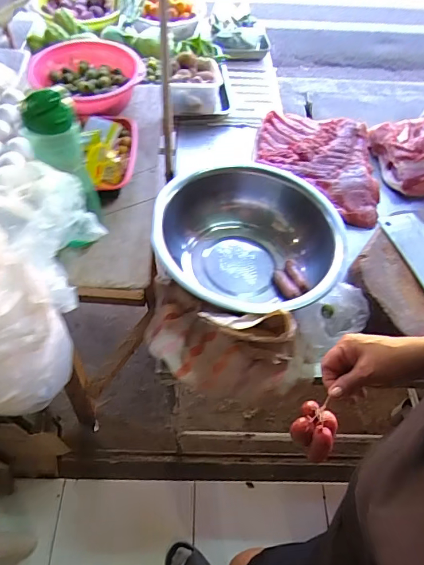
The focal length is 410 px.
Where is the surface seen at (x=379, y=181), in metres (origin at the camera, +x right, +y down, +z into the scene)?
(0.428, -0.258, 1.040)

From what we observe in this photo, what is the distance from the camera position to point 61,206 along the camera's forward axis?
0.597 metres

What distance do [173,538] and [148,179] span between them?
96.3 centimetres

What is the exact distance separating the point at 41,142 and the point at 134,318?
1.120 m

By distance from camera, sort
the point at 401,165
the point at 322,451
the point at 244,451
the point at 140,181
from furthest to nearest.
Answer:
the point at 244,451, the point at 401,165, the point at 140,181, the point at 322,451

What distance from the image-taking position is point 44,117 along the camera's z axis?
1.762 ft

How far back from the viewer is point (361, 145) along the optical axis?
42.46 inches

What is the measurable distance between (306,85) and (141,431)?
90.36 inches

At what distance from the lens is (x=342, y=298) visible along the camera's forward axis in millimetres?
808

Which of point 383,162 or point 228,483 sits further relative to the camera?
point 228,483

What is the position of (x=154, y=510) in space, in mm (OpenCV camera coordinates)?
(-163, 649, 1162)

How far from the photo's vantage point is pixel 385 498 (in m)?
0.252

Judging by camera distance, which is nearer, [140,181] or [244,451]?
[140,181]

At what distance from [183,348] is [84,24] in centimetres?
108.7

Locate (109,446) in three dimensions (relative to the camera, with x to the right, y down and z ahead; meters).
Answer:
(-0.320, 0.512, 1.276)

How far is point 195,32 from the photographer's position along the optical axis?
131.2 centimetres

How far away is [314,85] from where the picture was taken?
2622mm

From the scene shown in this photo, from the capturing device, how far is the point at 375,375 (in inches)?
18.46

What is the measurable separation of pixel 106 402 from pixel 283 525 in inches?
25.81

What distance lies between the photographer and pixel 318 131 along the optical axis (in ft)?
3.508

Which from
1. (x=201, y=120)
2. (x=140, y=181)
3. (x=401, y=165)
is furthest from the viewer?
(x=201, y=120)

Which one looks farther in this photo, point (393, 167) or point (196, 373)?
point (393, 167)

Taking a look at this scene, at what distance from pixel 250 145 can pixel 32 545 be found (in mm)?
1237
